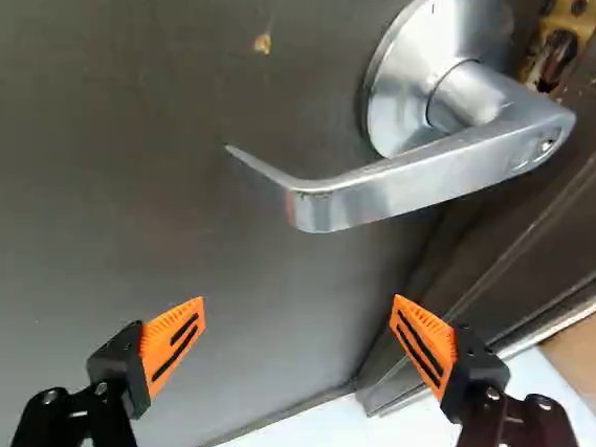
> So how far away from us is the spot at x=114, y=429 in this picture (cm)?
8.1 cm
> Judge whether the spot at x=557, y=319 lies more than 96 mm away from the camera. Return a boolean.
true
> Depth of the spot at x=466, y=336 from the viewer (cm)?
12.5 cm
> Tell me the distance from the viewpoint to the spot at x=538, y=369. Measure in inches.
32.7 in
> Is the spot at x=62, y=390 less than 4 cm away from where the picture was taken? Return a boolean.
false
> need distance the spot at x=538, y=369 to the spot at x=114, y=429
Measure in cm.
124.6 cm
